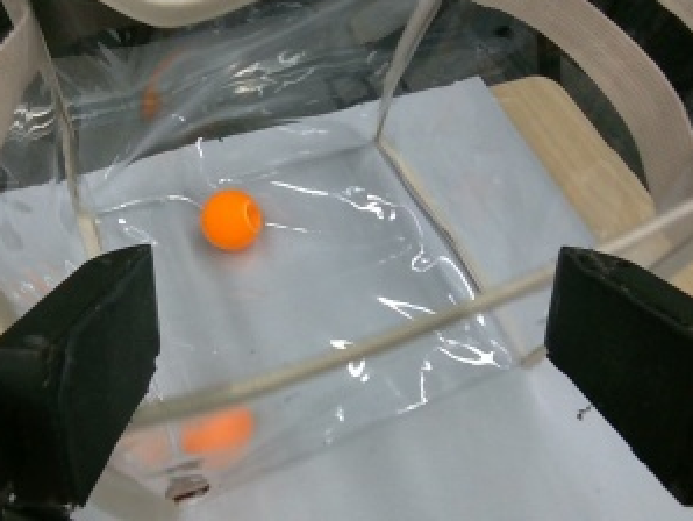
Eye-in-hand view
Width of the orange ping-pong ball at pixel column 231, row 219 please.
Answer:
0.041 meters wide.
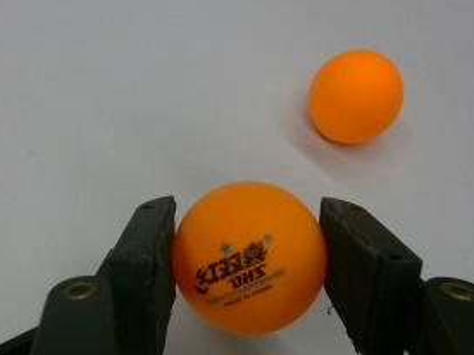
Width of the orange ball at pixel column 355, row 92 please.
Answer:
0.038 meters wide.
